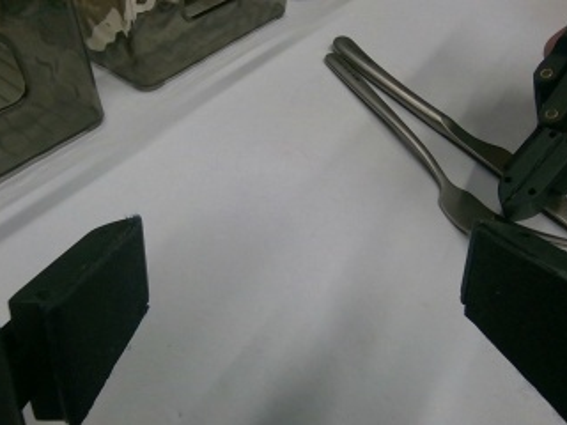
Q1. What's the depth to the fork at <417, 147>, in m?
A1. 0.218 m

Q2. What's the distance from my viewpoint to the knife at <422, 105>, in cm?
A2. 23.9 cm

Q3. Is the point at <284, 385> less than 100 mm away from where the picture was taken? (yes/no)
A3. no

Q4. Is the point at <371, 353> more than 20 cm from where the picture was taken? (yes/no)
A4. no

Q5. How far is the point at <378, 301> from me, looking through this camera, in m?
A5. 0.160 m

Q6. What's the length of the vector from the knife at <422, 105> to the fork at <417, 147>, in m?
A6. 0.038 m

